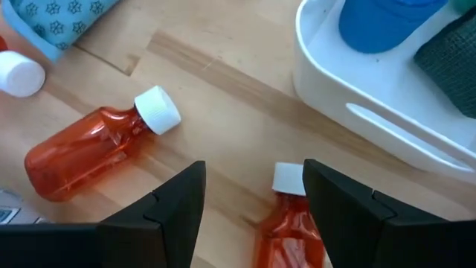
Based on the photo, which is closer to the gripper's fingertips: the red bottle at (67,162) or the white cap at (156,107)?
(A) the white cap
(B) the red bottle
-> (A) the white cap
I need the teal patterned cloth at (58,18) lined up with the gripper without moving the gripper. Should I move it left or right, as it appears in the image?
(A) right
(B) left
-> (A) right
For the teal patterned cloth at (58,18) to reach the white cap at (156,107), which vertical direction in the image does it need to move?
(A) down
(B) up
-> (A) down
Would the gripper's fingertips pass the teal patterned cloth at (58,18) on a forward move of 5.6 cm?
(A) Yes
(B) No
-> (B) No
